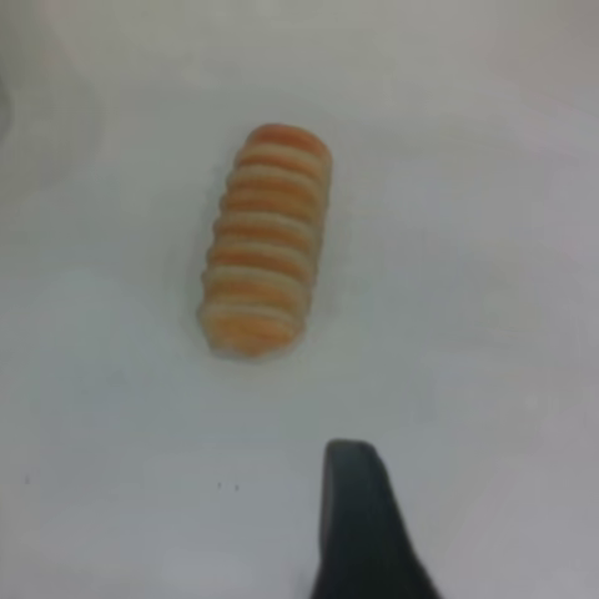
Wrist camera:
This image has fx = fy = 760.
Query: how long the bread at x=266, y=243 in real life
Reply in plain English.
Result: around 14.2 cm
Query: From this photo, how wide is the bread at x=266, y=243? Reply in plain English.
Result: That'd be about 6.2 cm.
Query: Quick one: depth of the bread at x=266, y=243? Reply in plain English.
Result: Maybe 42.4 cm.
